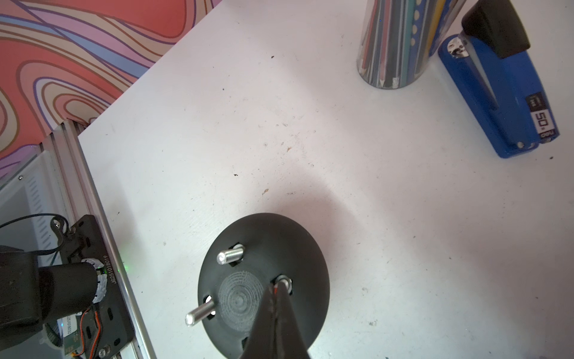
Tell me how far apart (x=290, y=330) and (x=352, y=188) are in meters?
0.209

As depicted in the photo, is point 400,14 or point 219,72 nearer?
point 400,14

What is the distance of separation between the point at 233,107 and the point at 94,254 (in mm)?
293

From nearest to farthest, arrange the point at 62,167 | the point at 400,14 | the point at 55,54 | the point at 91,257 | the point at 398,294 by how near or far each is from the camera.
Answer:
the point at 400,14 → the point at 398,294 → the point at 91,257 → the point at 55,54 → the point at 62,167

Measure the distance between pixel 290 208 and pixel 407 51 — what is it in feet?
0.698

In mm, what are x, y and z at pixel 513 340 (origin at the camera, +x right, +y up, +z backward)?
(221, -140, -188)

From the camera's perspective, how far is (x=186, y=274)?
27.4cm

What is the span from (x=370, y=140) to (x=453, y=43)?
145 mm

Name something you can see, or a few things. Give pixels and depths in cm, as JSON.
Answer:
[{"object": "blue stapler", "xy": [503, 102], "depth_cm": 20.5}, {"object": "protruding screws", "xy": [229, 256], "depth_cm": 14.0}]

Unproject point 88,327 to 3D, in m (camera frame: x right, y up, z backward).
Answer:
(-0.259, -0.190, -0.274)

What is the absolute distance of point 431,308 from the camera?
20.7 centimetres

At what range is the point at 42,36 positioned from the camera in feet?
1.039

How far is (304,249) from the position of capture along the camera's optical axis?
163mm

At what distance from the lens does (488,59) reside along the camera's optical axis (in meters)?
0.208

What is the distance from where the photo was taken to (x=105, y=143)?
368 millimetres

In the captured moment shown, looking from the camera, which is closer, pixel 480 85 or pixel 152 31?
pixel 480 85

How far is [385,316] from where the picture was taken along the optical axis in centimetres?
21.4

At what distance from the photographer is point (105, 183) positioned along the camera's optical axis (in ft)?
1.133
